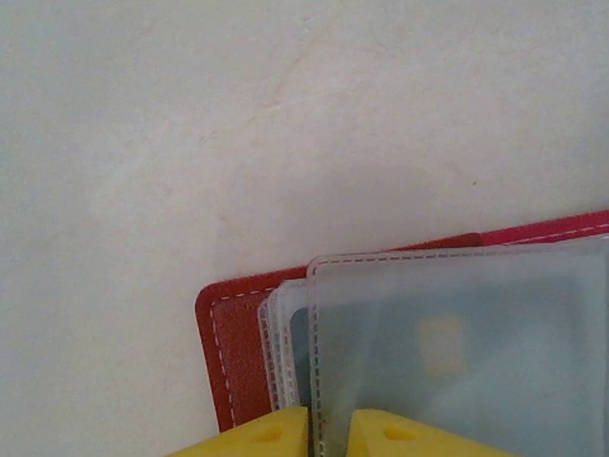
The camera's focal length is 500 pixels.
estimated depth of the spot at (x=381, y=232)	9.9 cm.
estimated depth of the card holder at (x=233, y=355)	9.9 cm.
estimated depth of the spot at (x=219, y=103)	10.1 cm.
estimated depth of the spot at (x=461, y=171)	9.7 cm.
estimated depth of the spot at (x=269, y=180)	10.1 cm.
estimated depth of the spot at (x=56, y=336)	10.6 cm.
